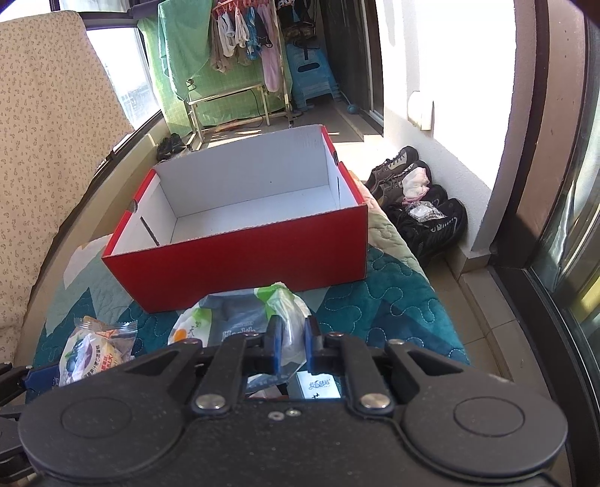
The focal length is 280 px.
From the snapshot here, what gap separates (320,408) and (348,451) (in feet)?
0.047

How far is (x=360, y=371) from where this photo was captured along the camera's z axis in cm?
7.1

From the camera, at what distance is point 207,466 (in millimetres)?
37

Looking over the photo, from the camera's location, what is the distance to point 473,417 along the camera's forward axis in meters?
0.046

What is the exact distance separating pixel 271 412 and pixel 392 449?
0.087 feet

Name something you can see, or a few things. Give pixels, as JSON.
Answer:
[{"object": "flowered curtain", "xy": [48, 150]}, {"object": "tissue bag", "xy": [240, 322]}, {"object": "drying rack", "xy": [226, 95]}]

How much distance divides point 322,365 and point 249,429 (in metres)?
0.051

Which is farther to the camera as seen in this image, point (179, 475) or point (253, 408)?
point (253, 408)

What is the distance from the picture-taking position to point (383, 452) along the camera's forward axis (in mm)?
42

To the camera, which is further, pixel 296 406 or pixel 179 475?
pixel 296 406

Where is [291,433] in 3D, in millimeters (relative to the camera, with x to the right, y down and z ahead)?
(-2, 35, 48)

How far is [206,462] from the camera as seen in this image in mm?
38

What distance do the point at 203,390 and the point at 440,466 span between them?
0.054m

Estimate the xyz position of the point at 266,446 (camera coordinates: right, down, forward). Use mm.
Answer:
(-7, 36, 44)

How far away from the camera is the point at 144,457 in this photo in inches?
1.38

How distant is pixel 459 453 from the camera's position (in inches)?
1.46

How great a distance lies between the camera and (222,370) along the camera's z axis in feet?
0.229
